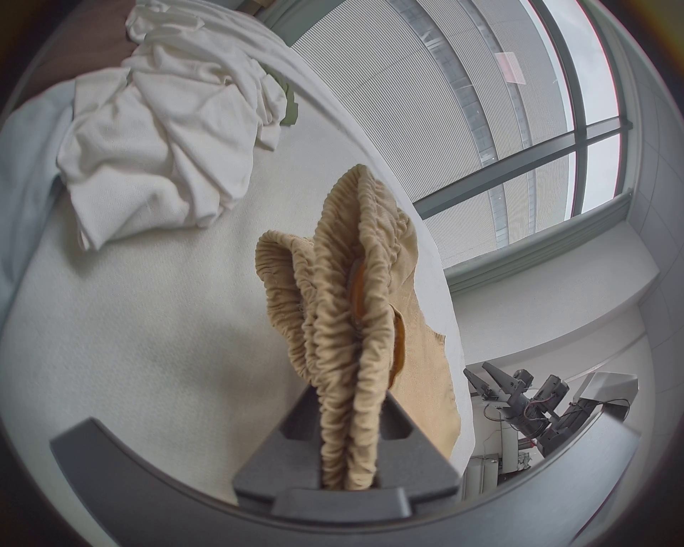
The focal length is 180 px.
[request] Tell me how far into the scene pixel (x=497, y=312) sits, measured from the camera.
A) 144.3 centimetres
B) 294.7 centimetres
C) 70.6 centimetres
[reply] A
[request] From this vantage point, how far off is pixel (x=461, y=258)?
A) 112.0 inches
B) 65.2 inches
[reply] B
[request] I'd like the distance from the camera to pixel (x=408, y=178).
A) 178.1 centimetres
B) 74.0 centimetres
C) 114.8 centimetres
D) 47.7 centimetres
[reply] C
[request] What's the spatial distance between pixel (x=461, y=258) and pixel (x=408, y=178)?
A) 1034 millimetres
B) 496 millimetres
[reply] A
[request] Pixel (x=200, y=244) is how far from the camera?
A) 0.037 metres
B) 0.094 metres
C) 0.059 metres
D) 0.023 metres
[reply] B
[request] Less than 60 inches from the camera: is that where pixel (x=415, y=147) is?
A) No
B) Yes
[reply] B
